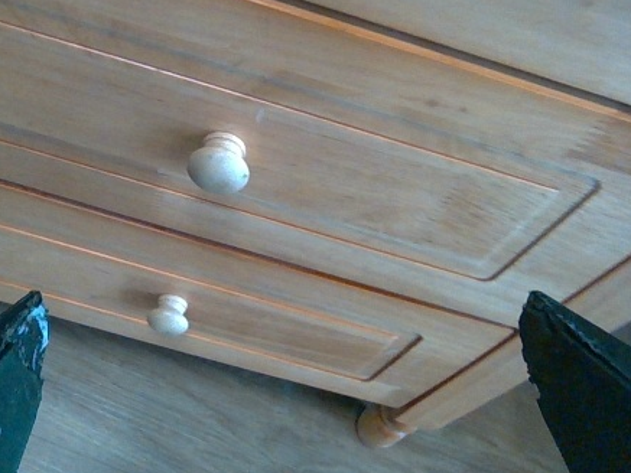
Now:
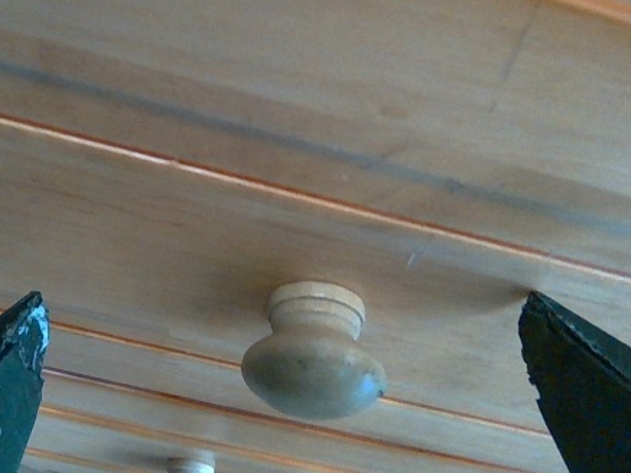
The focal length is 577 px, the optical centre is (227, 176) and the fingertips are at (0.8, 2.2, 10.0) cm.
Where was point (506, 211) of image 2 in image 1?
[288, 91]
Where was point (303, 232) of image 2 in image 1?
[212, 104]
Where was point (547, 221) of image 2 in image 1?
[305, 96]
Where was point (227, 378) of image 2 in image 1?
[189, 207]
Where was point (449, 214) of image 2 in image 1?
[267, 93]
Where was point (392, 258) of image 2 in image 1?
[250, 117]
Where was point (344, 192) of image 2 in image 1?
[225, 83]
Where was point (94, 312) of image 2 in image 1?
[121, 158]
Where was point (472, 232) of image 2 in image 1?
[278, 102]
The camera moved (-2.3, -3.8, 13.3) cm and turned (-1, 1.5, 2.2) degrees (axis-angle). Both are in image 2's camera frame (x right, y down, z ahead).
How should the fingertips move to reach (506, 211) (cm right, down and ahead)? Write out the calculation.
Same point in image 1: (288, 91)
Lens distortion: small
With the camera's turn undone = (288, 91) rotated by (1, -1.5, -2.2) degrees = (269, 79)
Shift in x = 269 - 506 = -237 px
Pixels from centre = 269 - 227 = 42 px
Depth = (focal length * move right - pixels from centre * move ahead) / shift = (577 * (-2.3) - 42 * 13.3) / (-237) = (-1327.1 - 558.6) / (-237) = -1885.7 / (-237) = 8.0 cm
Right of the camera = (x - centre x) * depth / focal length = (506 - 227) * 8.0 / 577 = 3.9 cm
Down from the camera = (y - centre y) * depth / focal length = (211 - 176) * 8.0 / 577 = 0.5 cm
Offset = (right, down, depth) - fingertips = (3.9, 0.5, 8.0) - (0.8, 2.2, 10.0) = (3.1, -1.7, -2.0) cm
Between the fingers? no
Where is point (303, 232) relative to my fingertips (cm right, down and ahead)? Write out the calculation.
Same point in image 1: (212, 104)
Lens distortion: small
With the camera's turn undone = (212, 104) rotated by (1, -1.5, -2.2) degrees = (194, 95)
Shift in y = 95 - 232 = -137 px
Pixels from centre = 95 - 176 = -81 px
Depth = (focal length * move down - pixels from centre * move ahead) / shift = (577 * (-3.8) - (-81) * 13.3) / (-137) = (-2192.6 - (-1077.3)) / (-137) = -1115.3 / (-137) = 8.1 cm
Right of the camera = (x - centre x) * depth / focal length = (303 - 227) * 8.1 / 577 = 1.1 cm
Down from the camera = (y - centre y) * depth / focal length = (232 - 176) * 8.1 / 577 = 0.8 cm
Offset = (right, down, depth) - fingertips = (1.1, 0.8, 8.1) - (0.8, 2.2, 10.0) = (0.3, -1.4, -1.9) cm
Between the fingers? no
